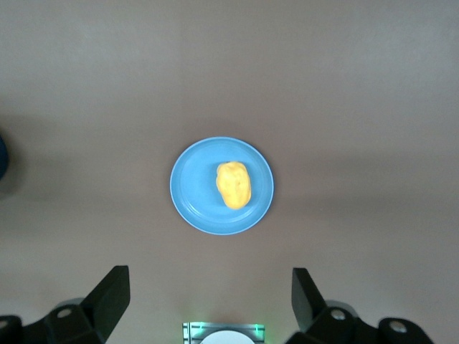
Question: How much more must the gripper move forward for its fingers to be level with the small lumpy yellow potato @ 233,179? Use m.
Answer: 0.330 meters.

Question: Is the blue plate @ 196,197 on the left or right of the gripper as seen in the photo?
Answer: Left.

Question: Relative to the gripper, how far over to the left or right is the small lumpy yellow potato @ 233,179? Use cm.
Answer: Right: 1.8 centimeters.

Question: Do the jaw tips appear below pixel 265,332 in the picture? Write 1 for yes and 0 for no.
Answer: 0.

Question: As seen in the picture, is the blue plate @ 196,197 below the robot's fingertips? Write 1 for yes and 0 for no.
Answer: 0.

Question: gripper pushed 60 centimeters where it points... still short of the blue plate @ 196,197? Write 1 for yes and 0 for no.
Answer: 0

